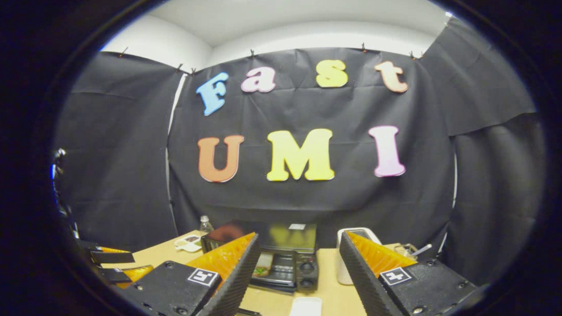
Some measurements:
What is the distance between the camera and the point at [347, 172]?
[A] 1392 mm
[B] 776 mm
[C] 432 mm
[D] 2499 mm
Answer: [B] 776 mm
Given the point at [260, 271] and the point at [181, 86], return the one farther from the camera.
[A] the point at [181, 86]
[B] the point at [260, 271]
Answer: [A] the point at [181, 86]
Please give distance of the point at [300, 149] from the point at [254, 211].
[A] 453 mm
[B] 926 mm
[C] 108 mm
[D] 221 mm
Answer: [A] 453 mm
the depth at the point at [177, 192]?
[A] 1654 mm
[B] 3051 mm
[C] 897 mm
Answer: [C] 897 mm
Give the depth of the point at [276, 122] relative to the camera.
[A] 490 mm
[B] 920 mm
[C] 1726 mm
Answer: [B] 920 mm
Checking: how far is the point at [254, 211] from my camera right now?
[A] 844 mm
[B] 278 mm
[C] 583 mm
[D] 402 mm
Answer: [A] 844 mm
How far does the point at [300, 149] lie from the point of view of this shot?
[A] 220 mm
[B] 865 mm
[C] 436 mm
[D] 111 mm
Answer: [B] 865 mm
